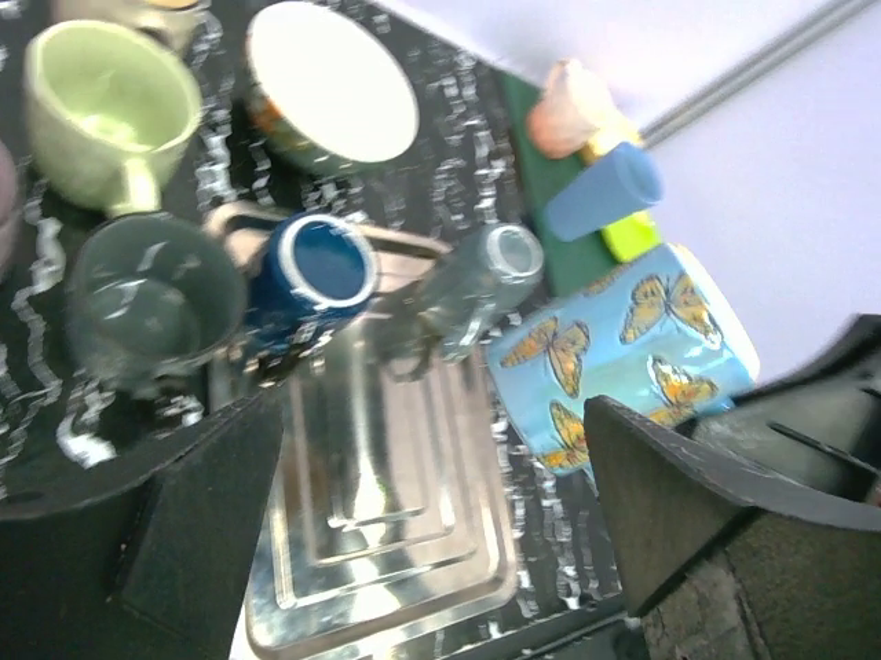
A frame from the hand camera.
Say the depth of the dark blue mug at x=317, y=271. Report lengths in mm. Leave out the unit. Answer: 361
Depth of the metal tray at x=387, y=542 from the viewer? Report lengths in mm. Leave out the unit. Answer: 419
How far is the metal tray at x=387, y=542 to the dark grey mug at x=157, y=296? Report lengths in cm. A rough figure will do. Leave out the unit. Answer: 25
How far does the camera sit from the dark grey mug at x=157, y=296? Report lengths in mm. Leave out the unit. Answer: 369
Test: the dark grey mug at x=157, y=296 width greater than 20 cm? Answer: No.
